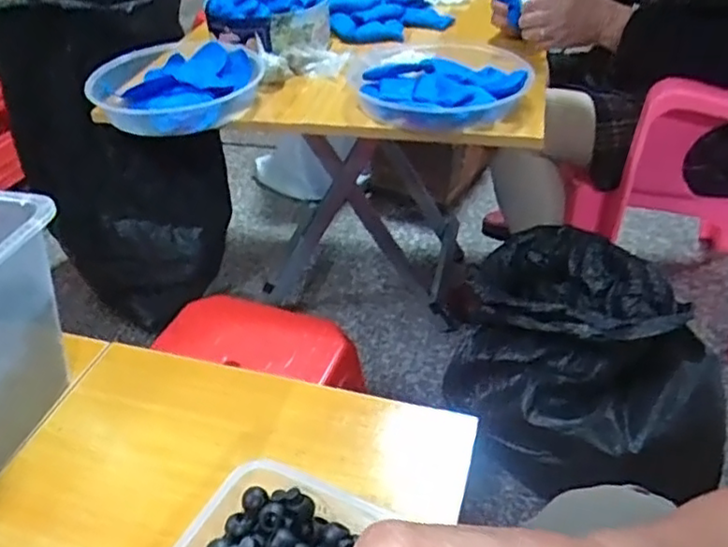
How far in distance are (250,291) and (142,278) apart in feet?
0.707

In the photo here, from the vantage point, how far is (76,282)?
1431 mm

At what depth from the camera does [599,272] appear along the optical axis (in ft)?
3.186

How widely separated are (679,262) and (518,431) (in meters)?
0.714

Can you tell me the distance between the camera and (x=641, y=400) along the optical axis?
852 mm

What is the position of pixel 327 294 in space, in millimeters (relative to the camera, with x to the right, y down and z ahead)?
(-72, 42, 1307)

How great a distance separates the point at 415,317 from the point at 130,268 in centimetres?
55.9

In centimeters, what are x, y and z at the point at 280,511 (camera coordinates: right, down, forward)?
(-4.6, 13.1, 36.1)

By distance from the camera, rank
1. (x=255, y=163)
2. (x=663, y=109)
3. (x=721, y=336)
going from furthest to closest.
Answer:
(x=255, y=163) → (x=721, y=336) → (x=663, y=109)

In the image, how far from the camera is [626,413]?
0.841 m

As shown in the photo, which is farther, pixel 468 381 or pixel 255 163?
pixel 255 163

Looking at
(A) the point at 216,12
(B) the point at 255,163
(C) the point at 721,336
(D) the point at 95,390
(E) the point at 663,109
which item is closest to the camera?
(D) the point at 95,390

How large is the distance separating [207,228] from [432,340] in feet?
1.719

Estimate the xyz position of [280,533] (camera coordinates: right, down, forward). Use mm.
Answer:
(-45, 139, 352)

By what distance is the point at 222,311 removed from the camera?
35.45 inches

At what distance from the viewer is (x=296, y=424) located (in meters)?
0.454

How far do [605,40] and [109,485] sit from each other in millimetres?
921

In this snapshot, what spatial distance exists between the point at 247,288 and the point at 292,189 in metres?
0.354

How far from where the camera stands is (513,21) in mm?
1013

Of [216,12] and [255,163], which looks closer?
[216,12]

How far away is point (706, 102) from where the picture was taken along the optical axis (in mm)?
874

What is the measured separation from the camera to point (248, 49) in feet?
3.133

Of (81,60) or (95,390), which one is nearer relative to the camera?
(95,390)
